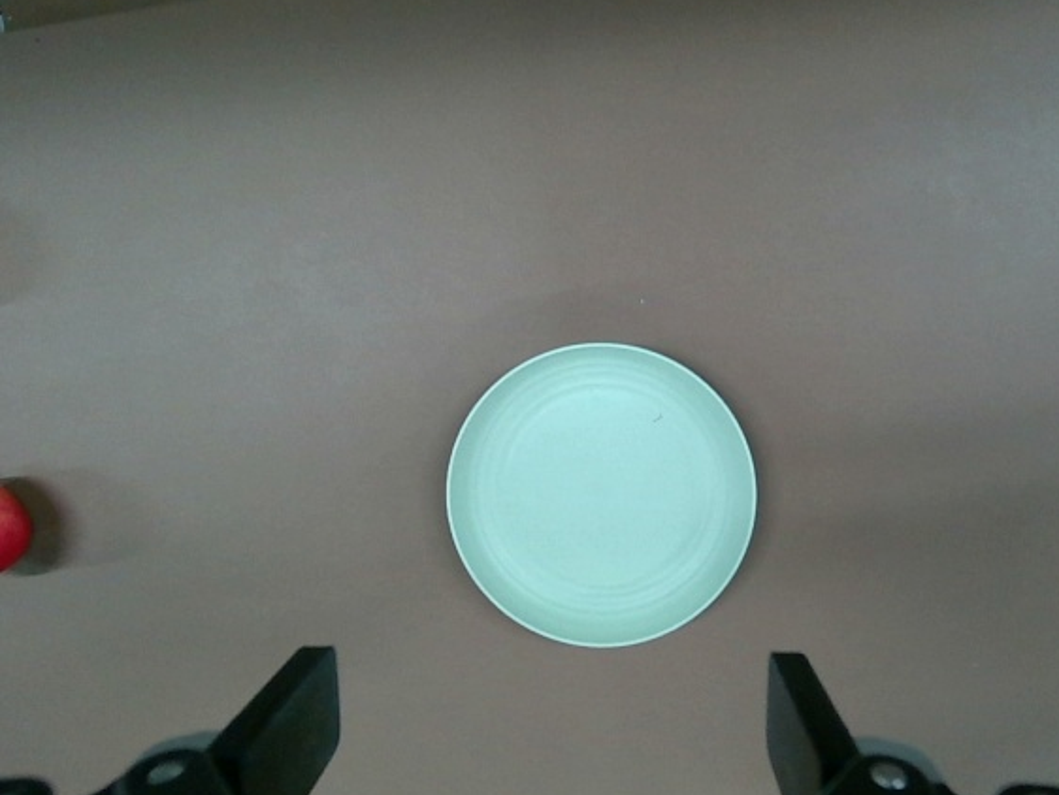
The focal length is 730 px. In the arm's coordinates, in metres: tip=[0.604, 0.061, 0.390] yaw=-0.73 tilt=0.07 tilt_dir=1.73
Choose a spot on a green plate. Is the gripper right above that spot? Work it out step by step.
Green plate: at (605, 492)
Going straight down, the gripper lands at: (617, 442)
Offset right in the image ≈ -0.009 m
Offset up in the image ≈ -0.038 m
Image right, in the arm's axes = (cos(yaw), sin(yaw)) = (cos(-0.73), sin(-0.73)) = (0.745, -0.667)
Image up, in the arm's axes = (-sin(yaw), cos(yaw)) = (0.667, 0.745)
Move = offset right * image right + offset up * image up = -0.009 * (0.745, -0.667) + (-0.038) * (0.667, 0.745) = (-0.032, -0.022) m
Goal = tip + move = (0.604, 0.061) + (-0.032, -0.022) = (0.572, 0.039) m
Distance to move = sqrt((-0.032)^2 + (-0.022)^2) = 0.039 m
Lined up (within 0.02 m)? 0.039 >= 0.02, so no
